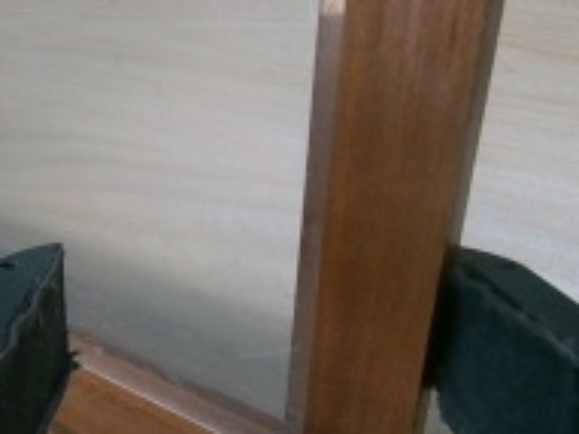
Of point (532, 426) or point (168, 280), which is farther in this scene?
point (168, 280)

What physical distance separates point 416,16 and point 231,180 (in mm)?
159

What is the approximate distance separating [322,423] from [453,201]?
39mm

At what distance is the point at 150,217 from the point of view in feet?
0.774

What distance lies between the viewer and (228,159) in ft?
0.784

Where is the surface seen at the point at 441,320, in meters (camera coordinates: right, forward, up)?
(0.020, 0.091, -0.014)

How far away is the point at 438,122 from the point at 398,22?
0.49 inches

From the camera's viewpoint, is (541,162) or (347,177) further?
(541,162)

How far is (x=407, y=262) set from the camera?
87 mm

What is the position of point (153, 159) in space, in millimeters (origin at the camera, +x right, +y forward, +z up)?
(-53, 249, 22)

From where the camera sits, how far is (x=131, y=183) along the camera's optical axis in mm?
246

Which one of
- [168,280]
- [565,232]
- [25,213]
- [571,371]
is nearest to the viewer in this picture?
[571,371]

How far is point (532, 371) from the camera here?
0.079 m

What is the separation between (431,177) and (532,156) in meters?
0.137

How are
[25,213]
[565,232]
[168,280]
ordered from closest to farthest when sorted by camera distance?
[565,232] → [168,280] → [25,213]

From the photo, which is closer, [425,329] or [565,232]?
[425,329]

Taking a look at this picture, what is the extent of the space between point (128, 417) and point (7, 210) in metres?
0.142

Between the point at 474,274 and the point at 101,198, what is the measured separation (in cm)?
18.3

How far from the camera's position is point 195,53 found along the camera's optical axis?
270 millimetres

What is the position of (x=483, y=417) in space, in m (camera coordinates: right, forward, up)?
(0.024, 0.087, -0.026)

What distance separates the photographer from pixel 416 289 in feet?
0.286

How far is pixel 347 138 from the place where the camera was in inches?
3.38

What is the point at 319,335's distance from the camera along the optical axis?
9.5cm
